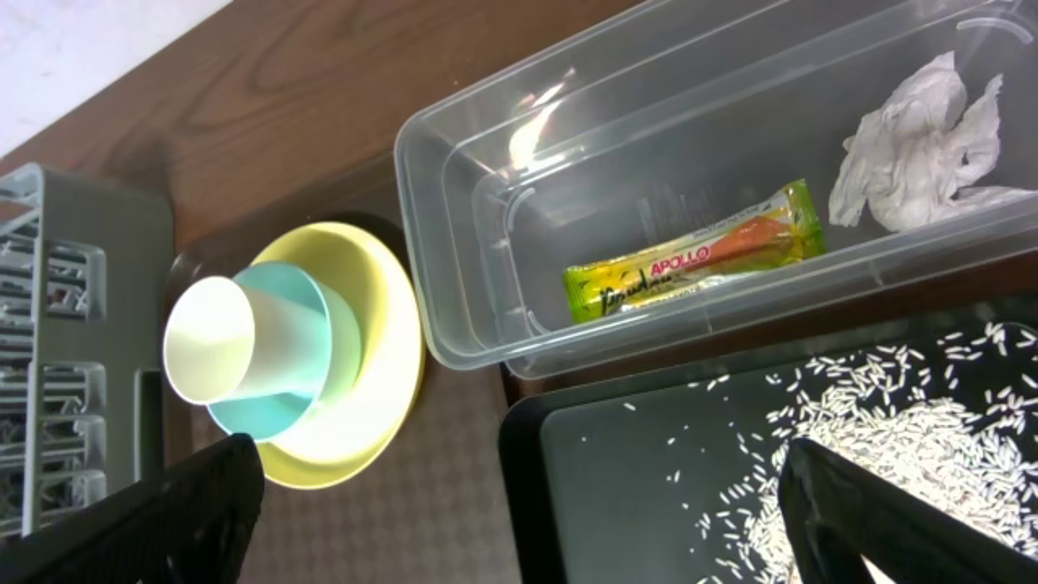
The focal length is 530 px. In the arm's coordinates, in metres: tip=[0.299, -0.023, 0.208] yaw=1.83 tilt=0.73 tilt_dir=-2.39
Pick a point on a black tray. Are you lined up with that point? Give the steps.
Black tray: at (607, 529)
Going straight down, the gripper lands at: (668, 424)
Gap right in the picture ≈ -0.036 m
Gap up in the picture ≈ -0.059 m
Picture right, in the arm's axes = (cos(yaw), sin(yaw)) = (cos(1.83), sin(1.83)) = (-0.256, 0.967)
Picture up, in the arm's axes = (-sin(yaw), cos(yaw)) = (-0.967, -0.256)
Move = gap right × picture right + gap up × picture up = -0.036 × (-0.256, 0.967) + (-0.059) × (-0.967, -0.256) = (0.066, -0.020) m
New position = tip + move = (0.299, -0.023) + (0.066, -0.020) = (0.365, -0.043) m
Distance to move = √(0.066² + (-0.020)²) = 0.069 m
Lined up (within 0.02 m)? 0.069 ≥ 0.02, so no
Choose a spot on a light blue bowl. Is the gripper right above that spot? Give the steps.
Light blue bowl: at (265, 416)
Going straight down, the gripper lands at: (668, 424)
Gap right in the picture ≈ -0.261 m
Gap up in the picture ≈ 0.000 m
Picture right, in the arm's axes = (cos(yaw), sin(yaw)) = (cos(1.83), sin(1.83)) = (-0.256, 0.967)
Picture up, in the arm's axes = (-sin(yaw), cos(yaw)) = (-0.967, -0.256)
Move = gap right × picture right + gap up × picture up = -0.261 × (-0.256, 0.967) + 0.000 × (-0.967, -0.256) = (0.067, -0.252) m
New position = tip + move = (0.299, -0.023) + (0.067, -0.252) = (0.366, -0.275) m
Distance to move = √(0.067² + (-0.252)²) = 0.261 m
Lined up (within 0.02 m)? 0.261 ≥ 0.02, so no
